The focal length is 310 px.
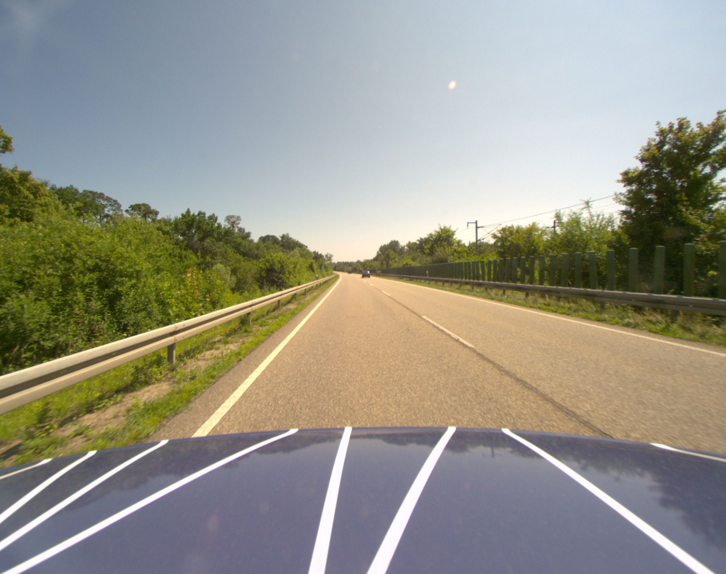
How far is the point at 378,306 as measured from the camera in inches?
553

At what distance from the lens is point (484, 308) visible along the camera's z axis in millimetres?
12796

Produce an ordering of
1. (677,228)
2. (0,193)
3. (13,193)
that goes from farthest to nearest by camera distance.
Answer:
(13,193) > (0,193) > (677,228)

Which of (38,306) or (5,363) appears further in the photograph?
(38,306)

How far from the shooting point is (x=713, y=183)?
11427mm

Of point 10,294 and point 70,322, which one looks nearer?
point 10,294

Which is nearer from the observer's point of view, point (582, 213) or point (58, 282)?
point (58, 282)

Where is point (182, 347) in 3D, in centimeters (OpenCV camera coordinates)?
(-308, 102, 509)

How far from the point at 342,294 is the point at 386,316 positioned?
34.8ft

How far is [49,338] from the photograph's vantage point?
5.94 metres

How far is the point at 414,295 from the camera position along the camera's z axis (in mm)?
19507

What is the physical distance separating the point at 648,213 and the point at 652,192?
79cm

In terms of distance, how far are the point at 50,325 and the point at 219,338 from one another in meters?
3.42

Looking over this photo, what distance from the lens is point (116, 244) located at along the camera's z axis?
7884 millimetres

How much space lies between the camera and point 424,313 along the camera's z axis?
11597mm

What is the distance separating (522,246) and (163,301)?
69.9ft

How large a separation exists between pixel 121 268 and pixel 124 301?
1075 mm

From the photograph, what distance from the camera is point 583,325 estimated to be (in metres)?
8.92

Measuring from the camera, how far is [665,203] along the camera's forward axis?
11.4 metres

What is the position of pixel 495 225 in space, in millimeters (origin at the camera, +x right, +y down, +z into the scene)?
(21332, -10052, 50431)

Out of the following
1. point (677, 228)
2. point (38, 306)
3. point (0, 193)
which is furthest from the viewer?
point (0, 193)

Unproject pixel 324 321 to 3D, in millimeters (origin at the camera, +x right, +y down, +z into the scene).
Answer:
(-1309, 1132, 10120)

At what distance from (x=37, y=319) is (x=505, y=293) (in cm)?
1658
